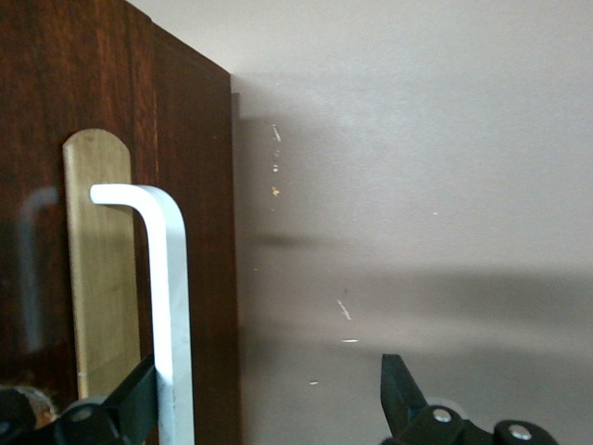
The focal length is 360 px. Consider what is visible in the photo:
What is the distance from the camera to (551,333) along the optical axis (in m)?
0.23

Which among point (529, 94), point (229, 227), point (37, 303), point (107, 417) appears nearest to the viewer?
point (107, 417)

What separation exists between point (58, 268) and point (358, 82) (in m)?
0.21

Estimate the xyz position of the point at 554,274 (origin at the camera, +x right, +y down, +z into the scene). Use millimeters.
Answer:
(161, 30, 224)

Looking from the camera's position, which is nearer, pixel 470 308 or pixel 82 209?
pixel 82 209

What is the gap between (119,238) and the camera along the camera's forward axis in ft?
0.51

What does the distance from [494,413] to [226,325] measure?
19.6 cm

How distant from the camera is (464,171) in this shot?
9.27 inches

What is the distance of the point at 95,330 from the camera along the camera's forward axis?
145mm

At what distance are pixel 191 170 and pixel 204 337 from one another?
0.361 feet

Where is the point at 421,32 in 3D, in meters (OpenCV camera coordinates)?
(0.081, -0.129, 0.237)

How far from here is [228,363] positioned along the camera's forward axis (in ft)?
0.89

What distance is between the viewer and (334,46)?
0.25 m

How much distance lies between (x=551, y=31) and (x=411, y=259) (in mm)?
162

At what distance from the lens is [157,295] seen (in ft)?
0.44

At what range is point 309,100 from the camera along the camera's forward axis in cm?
26.3

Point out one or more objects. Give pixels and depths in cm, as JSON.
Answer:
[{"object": "handle", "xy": [169, 278], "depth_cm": 13.2}]

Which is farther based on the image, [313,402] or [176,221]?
[313,402]
